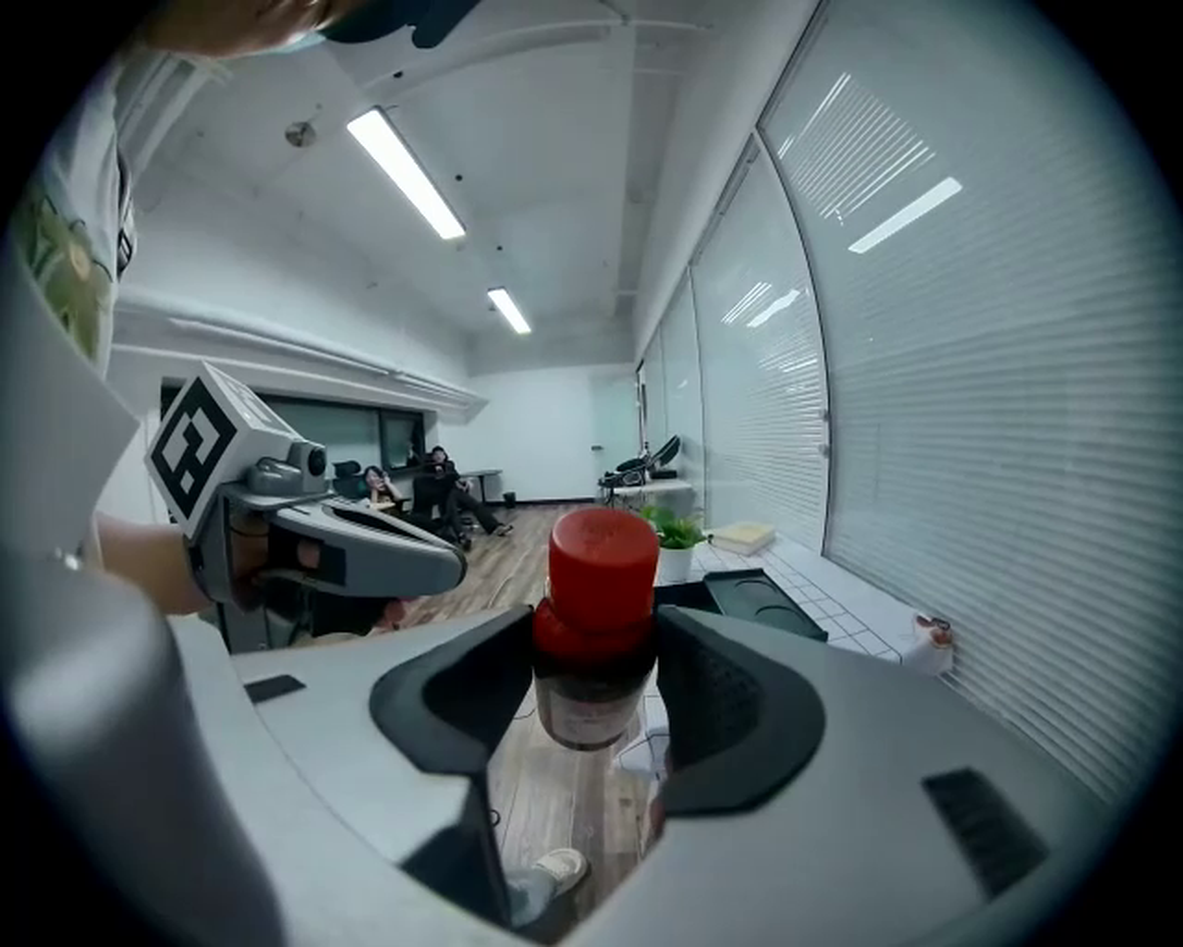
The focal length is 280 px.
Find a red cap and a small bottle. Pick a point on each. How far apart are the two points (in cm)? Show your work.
Red cap: at (601, 550), depth: about 6.9 cm
Small bottle: at (594, 626), depth: about 7.3 cm
Difference across the image: about 2.3 cm
Depth difference = 7.3 - 6.9 = 0.4 cm
Straight-line distance = sqrt(difference across the image^2 + depth difference^2) = sqrt(2.3^2 + 0.4^2) = 2.3 cm
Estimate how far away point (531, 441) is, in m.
4.90
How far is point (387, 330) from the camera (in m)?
2.67
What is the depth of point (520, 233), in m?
2.37
